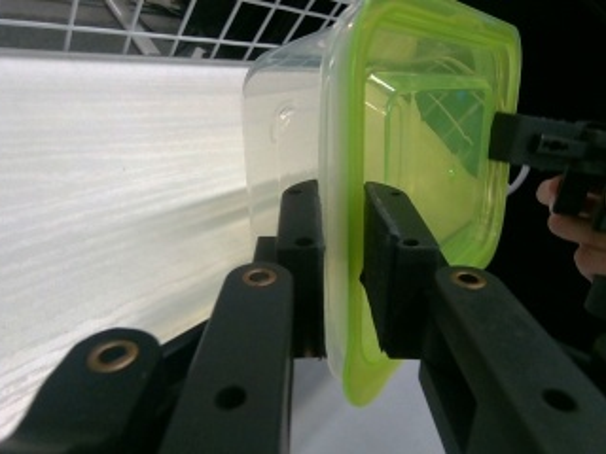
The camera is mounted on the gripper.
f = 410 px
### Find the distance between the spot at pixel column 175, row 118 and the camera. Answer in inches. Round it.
Around 14 in.

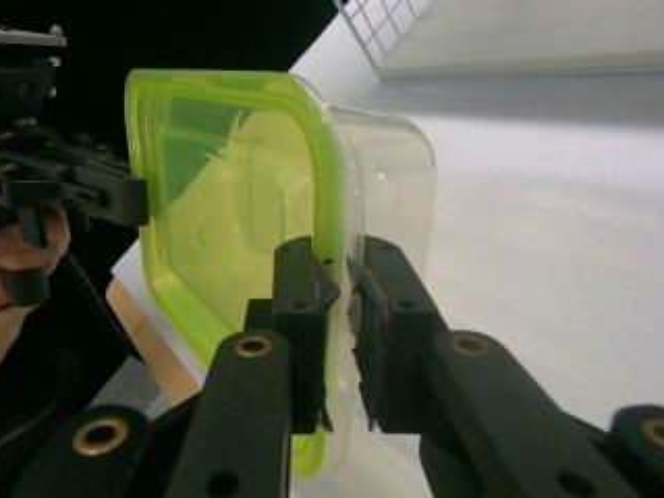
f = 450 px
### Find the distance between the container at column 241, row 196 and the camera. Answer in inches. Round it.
Around 7 in.

